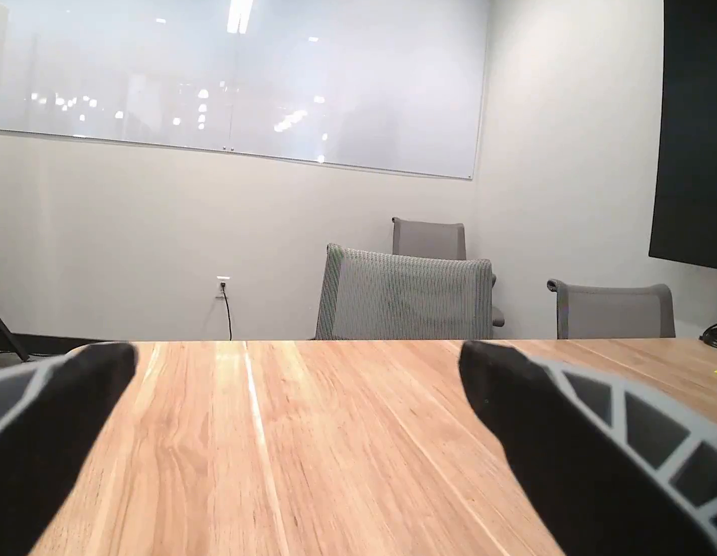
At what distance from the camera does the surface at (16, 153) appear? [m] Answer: Roughly 2.313 m
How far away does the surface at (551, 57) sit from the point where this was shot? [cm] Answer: Roughly 235.3 cm
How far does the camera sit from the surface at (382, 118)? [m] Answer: Roughly 2.811 m
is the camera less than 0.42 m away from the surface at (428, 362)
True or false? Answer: False
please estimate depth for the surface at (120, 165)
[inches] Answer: Roughly 97.3 in
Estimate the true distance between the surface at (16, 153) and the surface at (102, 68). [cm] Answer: Roughly 66.4 cm
